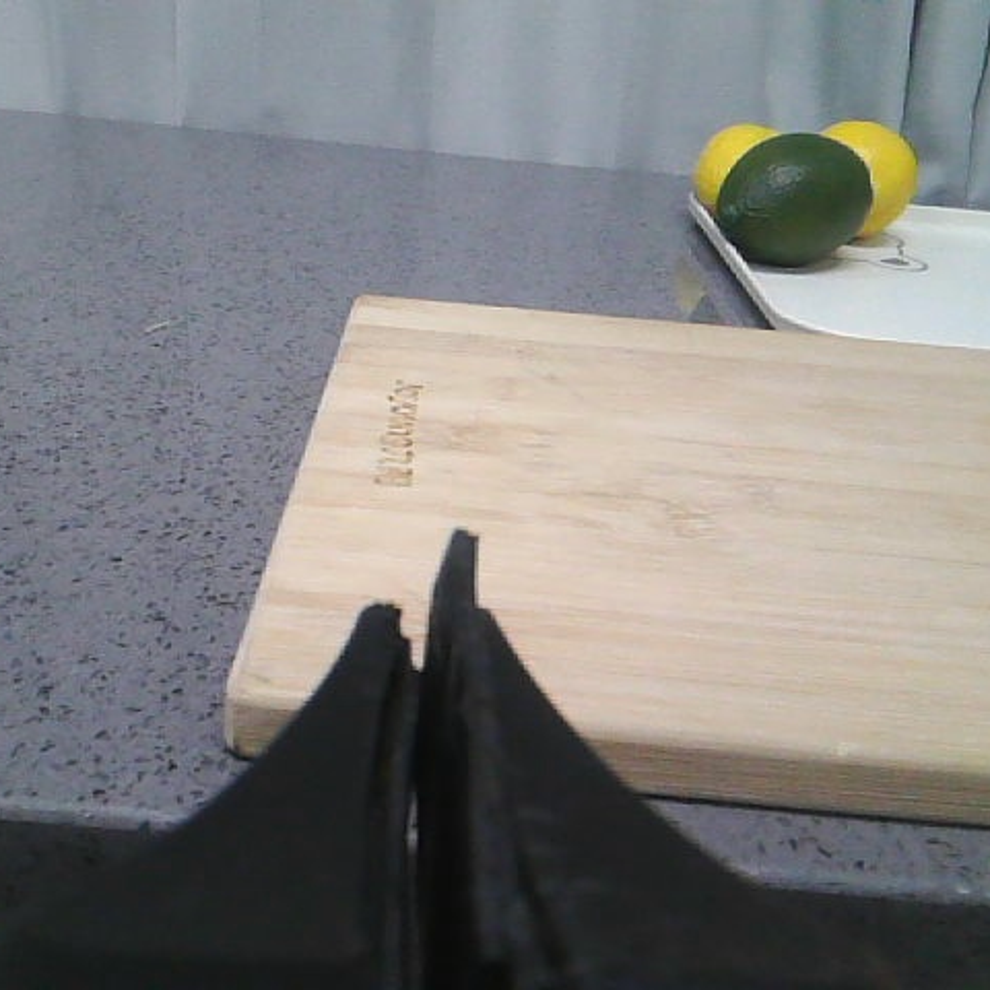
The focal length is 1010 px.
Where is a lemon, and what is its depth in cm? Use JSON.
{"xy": [885, 153], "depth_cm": 56.7}
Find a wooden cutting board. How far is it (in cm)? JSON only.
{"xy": [790, 562], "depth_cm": 25.2}
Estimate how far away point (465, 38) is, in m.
0.716
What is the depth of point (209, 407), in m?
0.340
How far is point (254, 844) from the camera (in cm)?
6.9
